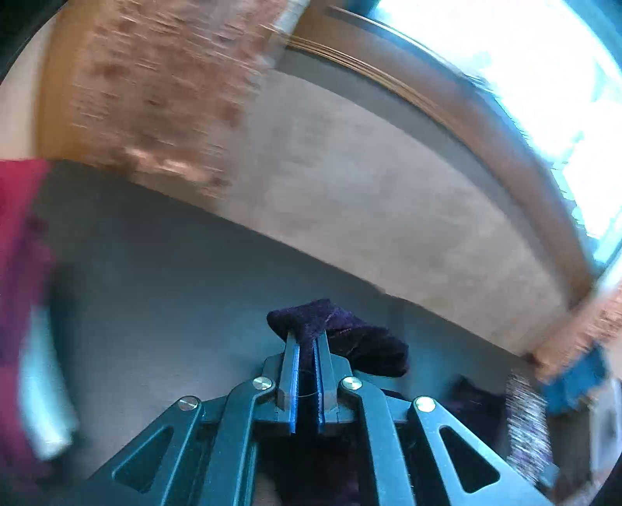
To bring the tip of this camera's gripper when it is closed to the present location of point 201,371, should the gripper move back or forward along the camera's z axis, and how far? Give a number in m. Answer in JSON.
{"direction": "forward", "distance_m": 0.119}

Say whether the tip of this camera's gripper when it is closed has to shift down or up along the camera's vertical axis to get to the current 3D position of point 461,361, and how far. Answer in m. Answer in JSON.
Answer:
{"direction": "down", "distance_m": 0.212}

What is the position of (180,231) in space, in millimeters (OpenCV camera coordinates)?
(-220, -61, 377)

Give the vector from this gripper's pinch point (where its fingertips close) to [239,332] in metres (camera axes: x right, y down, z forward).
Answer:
(-0.092, 0.056, 0.184)

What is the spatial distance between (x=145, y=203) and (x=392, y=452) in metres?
0.502

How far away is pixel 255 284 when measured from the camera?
38.5 centimetres

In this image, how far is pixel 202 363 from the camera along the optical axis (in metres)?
0.257

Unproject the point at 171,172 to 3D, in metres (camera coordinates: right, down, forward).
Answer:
(-0.302, -0.209, 0.448)

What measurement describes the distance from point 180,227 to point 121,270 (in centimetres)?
13.9

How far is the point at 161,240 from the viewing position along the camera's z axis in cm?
34.8

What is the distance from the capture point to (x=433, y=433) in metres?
0.049

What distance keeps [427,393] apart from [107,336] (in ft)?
1.719

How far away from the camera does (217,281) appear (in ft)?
1.161

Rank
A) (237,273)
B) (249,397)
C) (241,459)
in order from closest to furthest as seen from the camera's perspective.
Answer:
1. (241,459)
2. (249,397)
3. (237,273)

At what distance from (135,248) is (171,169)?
23.1cm

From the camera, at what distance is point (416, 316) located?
535mm

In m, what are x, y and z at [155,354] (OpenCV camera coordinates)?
(-0.180, 0.106, 0.233)

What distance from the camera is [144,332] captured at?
244 millimetres

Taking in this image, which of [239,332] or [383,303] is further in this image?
[383,303]

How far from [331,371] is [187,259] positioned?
1.092 ft

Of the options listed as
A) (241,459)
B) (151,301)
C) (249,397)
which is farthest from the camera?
(151,301)

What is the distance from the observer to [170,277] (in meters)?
0.314

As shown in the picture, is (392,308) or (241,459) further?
(392,308)

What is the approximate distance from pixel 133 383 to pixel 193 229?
28.3 centimetres

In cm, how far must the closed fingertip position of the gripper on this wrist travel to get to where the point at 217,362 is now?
19.6

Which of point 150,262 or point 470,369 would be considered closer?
point 150,262

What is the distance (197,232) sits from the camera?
0.396 metres
